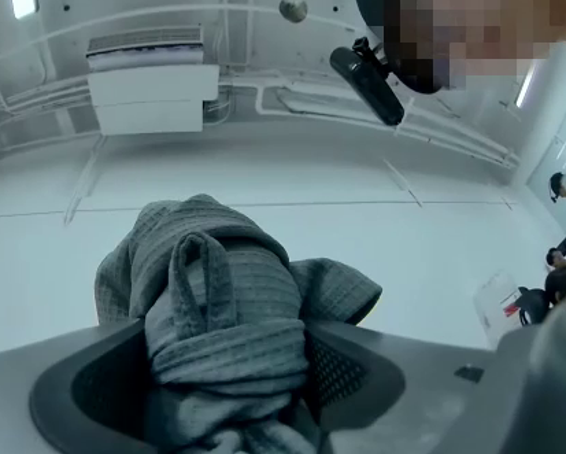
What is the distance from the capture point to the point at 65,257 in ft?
2.347

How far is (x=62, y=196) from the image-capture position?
3.061 ft

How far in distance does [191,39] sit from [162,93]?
45.4 cm

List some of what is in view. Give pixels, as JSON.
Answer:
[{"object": "cloth", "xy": [224, 306]}]

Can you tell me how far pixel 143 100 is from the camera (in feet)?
3.790

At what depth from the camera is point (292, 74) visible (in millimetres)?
1662

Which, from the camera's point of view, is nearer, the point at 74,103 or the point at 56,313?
the point at 56,313

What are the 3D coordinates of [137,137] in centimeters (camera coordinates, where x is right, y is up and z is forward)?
(-144.5, 93.9, 166.5)

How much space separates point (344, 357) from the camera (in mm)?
80

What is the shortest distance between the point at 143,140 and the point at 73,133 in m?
0.771

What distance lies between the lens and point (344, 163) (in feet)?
6.546

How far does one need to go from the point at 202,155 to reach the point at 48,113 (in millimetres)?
1739

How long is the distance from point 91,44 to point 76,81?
0.456 m

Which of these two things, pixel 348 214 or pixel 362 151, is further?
pixel 362 151

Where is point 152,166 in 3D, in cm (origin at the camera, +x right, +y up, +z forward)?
(-103.5, 50.0, 141.3)

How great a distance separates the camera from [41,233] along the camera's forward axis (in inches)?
28.50

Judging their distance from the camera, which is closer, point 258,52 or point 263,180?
point 263,180

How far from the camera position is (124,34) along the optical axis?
0.829 metres
